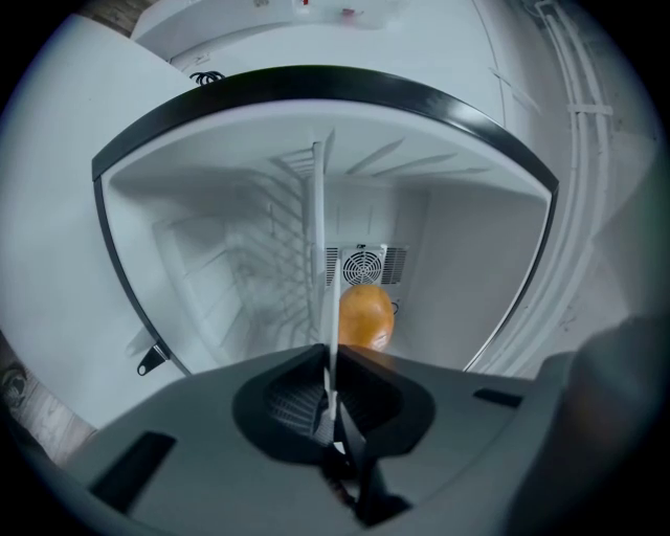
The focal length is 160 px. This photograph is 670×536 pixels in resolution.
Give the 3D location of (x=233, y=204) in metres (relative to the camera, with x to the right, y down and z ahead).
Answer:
(-0.173, -0.111, 0.238)

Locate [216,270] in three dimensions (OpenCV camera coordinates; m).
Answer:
(-0.186, 0.003, 0.218)

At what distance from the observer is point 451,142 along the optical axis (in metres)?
0.063

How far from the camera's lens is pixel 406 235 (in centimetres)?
30.0

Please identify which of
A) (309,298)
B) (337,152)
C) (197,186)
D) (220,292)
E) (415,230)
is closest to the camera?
(337,152)

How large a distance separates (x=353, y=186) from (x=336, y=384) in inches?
10.82

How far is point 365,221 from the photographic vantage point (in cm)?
28.4

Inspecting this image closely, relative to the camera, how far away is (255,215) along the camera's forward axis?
0.257 metres

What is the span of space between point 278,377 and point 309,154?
0.150m

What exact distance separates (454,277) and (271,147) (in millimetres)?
304

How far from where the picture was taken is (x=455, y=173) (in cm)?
11.8

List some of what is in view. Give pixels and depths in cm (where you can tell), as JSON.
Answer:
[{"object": "food", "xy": [364, 318]}, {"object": "fan grille", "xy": [362, 264], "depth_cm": 31.6}, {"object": "plate", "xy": [327, 305]}]

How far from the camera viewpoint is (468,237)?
19.8 centimetres

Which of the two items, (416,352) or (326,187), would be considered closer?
(326,187)

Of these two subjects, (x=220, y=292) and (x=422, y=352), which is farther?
(x=422, y=352)

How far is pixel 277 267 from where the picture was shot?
1.016 feet

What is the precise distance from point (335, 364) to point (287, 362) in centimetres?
3.9

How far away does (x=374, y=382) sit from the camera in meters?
0.068
